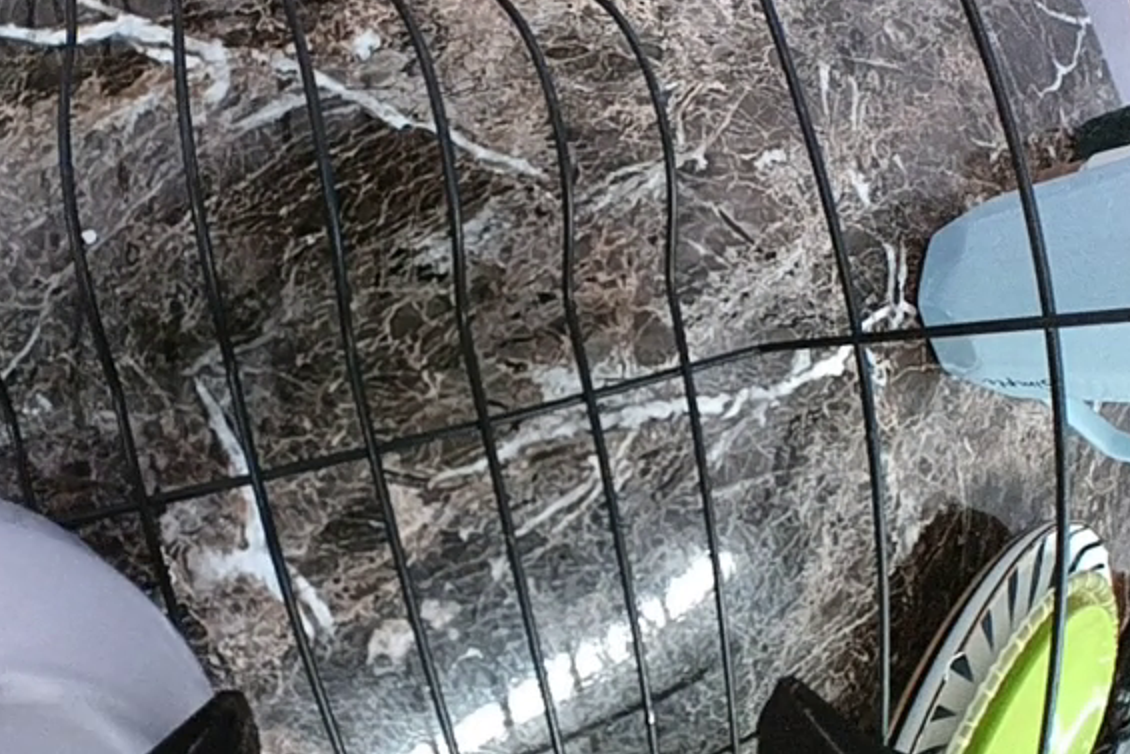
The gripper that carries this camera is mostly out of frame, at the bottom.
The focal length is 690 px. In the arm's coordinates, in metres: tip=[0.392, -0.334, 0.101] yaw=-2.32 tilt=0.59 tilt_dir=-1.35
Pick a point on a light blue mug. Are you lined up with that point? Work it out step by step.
Light blue mug: at (963, 293)
Spot straight below the gripper: (398, 593)
Offset right in the image ≈ 0.191 m
Offset up in the image ≈ 0.082 m
Image right, in the arm's axes = (cos(yaw), sin(yaw)) = (cos(-2.32), sin(-2.32)) = (-0.681, -0.732)
Image up, in the arm's axes = (-sin(yaw), cos(yaw)) = (0.732, -0.681)
Move = offset right × image right + offset up × image up = 0.191 × (-0.681, -0.732) + 0.082 × (0.732, -0.681) = (-0.070, -0.196) m
Goal = tip + move = (0.392, -0.334) + (-0.070, -0.196) = (0.322, -0.530) m
Distance to move = √((-0.070)² + (-0.196)²) = 0.208 m
Lined up (within 0.02 m)? 0.208 ≥ 0.02, so no
